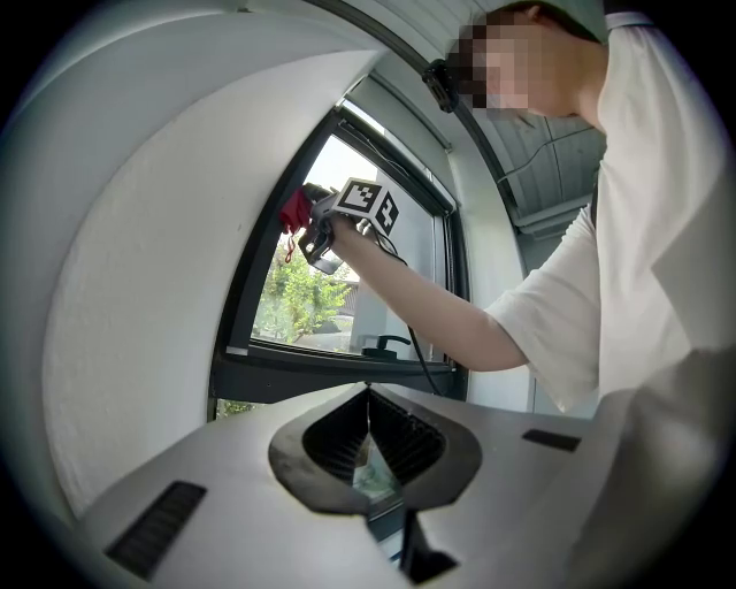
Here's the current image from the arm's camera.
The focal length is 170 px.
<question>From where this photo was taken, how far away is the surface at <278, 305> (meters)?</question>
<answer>0.357 meters.</answer>
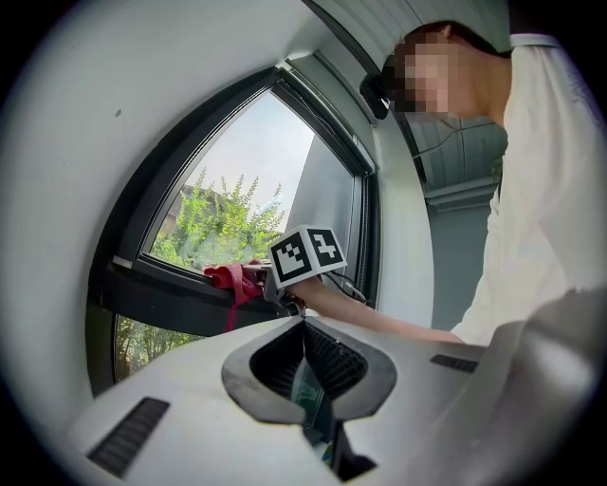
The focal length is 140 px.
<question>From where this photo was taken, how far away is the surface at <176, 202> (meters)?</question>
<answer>0.244 meters.</answer>
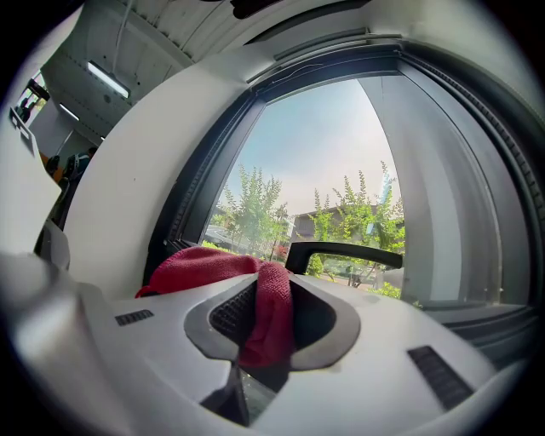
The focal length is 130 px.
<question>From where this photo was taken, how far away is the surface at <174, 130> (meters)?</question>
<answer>0.286 meters.</answer>
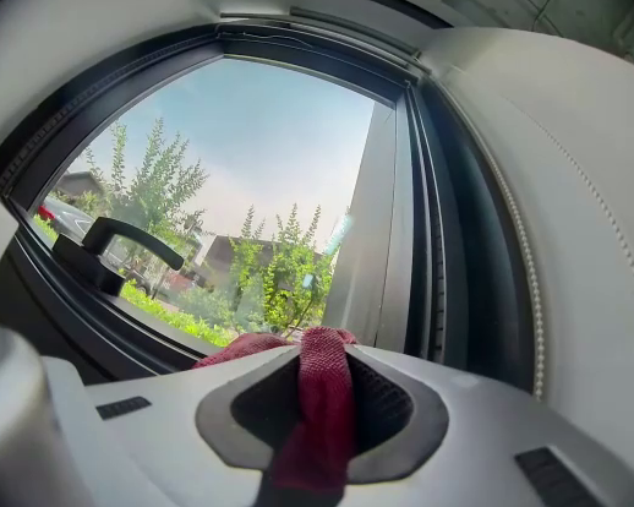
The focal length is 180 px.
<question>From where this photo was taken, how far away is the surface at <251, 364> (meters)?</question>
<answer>0.076 meters.</answer>
